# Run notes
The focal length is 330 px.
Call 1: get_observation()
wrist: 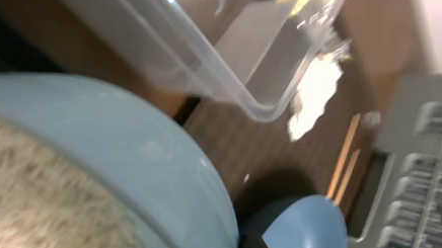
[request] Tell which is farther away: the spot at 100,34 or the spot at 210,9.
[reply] The spot at 210,9.
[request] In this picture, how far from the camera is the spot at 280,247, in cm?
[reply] 35.6 cm.
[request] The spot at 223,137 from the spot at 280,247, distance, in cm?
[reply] 15.5 cm.
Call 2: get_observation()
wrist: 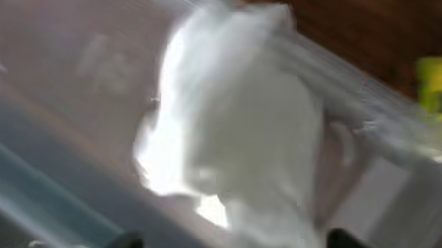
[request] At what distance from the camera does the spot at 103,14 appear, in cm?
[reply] 24.8 cm.
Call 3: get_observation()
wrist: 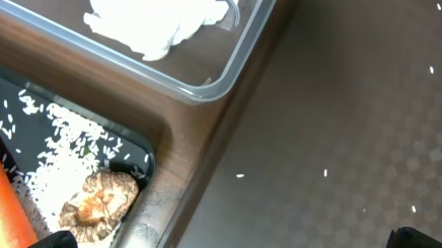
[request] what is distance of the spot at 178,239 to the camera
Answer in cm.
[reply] 26.9 cm.
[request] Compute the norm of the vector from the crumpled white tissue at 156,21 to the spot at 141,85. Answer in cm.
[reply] 5.5 cm.
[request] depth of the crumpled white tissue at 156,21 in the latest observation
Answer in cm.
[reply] 26.4 cm.
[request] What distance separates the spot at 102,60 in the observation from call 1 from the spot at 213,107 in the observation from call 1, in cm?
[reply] 9.9 cm.
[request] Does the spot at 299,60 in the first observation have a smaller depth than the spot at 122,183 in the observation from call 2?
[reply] Yes.
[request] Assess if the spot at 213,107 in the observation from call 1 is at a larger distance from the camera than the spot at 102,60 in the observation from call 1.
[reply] Yes.
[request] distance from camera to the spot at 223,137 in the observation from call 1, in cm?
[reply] 28.8 cm.
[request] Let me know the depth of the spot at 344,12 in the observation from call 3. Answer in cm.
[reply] 30.3 cm.
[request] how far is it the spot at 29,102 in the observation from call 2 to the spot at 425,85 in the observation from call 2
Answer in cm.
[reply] 28.4 cm.
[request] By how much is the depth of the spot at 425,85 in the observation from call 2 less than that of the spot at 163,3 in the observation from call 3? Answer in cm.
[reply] 8.1 cm.
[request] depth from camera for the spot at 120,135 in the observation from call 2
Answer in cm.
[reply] 24.8 cm.
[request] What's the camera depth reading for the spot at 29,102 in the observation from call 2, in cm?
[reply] 26.7 cm.
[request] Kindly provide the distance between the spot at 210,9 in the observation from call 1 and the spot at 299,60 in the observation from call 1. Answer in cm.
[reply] 10.2 cm.
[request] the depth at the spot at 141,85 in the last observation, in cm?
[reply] 28.4 cm.
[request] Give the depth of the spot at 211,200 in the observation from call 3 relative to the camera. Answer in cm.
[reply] 27.5 cm.
